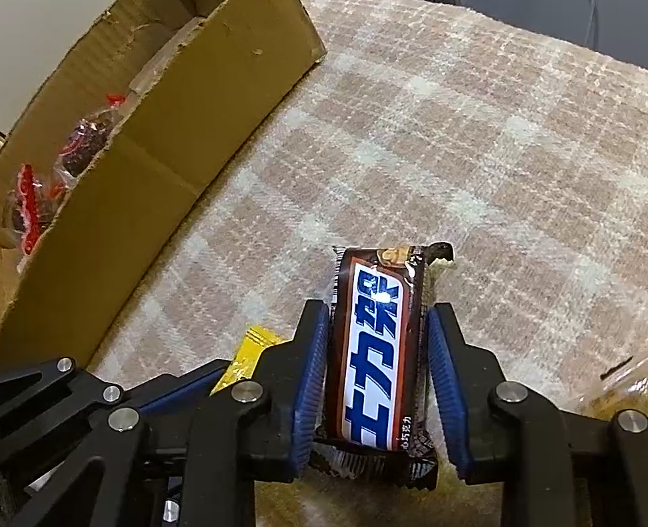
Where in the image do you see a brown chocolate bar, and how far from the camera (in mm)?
(378, 356), 114 mm

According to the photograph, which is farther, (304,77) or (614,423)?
(304,77)

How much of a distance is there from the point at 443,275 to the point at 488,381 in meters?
0.055

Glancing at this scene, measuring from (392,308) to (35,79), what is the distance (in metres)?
0.340

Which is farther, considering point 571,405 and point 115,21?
point 115,21

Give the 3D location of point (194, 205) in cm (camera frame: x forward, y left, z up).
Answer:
(19.7, 6.5, 2.8)

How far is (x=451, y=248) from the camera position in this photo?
0.431 ft

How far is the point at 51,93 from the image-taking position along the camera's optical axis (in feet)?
0.777

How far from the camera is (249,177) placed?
0.187m

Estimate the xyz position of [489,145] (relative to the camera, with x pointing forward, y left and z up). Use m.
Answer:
(0.139, -0.061, 0.043)

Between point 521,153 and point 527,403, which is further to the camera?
point 521,153

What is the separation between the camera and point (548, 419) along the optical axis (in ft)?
0.220

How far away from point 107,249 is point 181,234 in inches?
1.59

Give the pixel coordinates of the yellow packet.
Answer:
(253, 356)

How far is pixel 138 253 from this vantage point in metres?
0.181

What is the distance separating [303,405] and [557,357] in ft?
0.257

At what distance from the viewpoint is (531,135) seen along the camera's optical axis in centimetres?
13.3

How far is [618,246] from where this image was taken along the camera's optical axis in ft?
0.355

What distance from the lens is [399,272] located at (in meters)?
0.116
